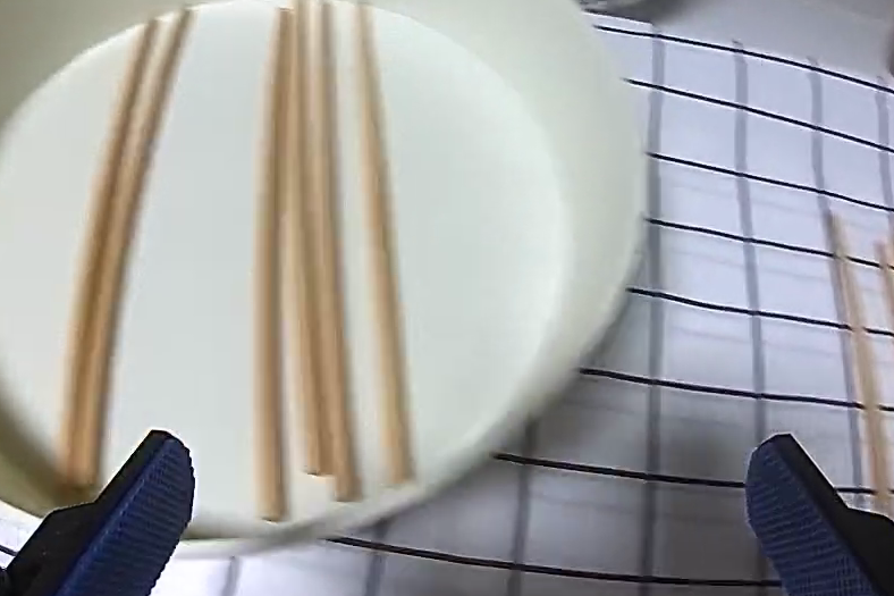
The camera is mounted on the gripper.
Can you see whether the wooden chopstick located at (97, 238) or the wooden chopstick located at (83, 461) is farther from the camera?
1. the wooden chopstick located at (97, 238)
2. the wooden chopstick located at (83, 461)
1
